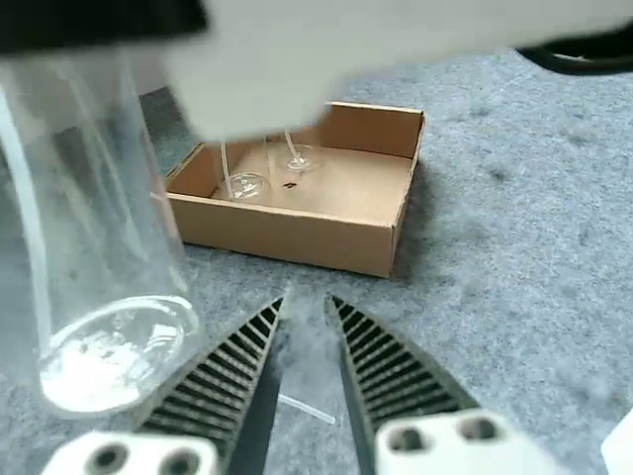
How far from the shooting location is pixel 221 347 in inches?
4.26

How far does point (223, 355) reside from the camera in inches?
4.12

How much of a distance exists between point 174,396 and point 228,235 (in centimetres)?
19.9

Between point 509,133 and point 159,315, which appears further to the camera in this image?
point 509,133

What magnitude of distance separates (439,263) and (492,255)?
0.035m

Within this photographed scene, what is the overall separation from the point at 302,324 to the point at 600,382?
0.598ft

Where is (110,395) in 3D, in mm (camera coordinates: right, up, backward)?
(-102, -79, -223)

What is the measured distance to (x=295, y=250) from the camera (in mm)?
278

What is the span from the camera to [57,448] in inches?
8.09

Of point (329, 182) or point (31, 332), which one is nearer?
point (31, 332)

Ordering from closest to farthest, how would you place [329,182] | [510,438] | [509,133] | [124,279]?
1. [510,438]
2. [124,279]
3. [329,182]
4. [509,133]

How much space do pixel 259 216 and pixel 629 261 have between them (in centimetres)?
23.3

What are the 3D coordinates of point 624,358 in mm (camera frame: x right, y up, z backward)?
(158, -63, -229)

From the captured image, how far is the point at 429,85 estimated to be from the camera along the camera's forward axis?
19.17 inches

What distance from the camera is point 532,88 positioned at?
18.54 inches

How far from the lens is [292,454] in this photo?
200 millimetres

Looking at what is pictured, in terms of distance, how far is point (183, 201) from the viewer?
0.277 m

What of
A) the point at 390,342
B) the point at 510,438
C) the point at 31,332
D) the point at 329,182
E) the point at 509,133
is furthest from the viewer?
the point at 509,133

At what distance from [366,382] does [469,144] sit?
337 millimetres

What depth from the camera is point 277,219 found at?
264 millimetres

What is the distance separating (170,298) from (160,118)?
24.9 cm

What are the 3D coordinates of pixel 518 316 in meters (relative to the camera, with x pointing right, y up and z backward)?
(0.114, -0.045, -0.252)
